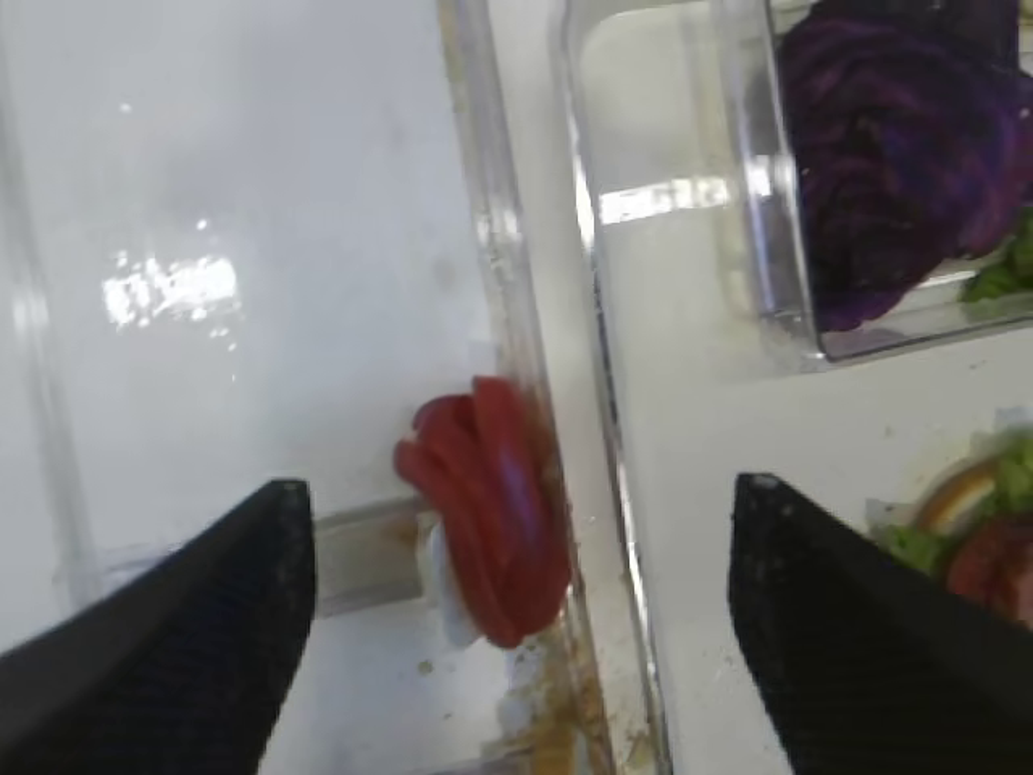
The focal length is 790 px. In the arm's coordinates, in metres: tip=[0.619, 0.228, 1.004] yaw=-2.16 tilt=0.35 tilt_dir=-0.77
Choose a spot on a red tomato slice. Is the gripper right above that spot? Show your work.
Red tomato slice: pixel (417, 467)
Spot straight below the gripper: (491, 428)
Gap right in the picture ≈ -0.024 m
Gap up in the picture ≈ -0.013 m
Picture right, in the arm's axes = (cos(yaw), sin(yaw)) = (cos(-2.16), sin(-2.16)) = (-0.556, -0.831)
Picture up, in the arm's axes = (-sin(yaw), cos(yaw)) = (0.831, -0.556)
Move = gap right * picture right + gap up * picture up = -0.024 * (-0.556, -0.831) + (-0.013) * (0.831, -0.556) = (0.003, 0.027) m
Goal = tip + move = (0.619, 0.228) + (0.003, 0.027) = (0.622, 0.255) m
Distance to move = sqrt(0.003^2 + 0.027^2) = 0.027 m
Lined up (within 0.02 m)? 0.027 >= 0.02, so no
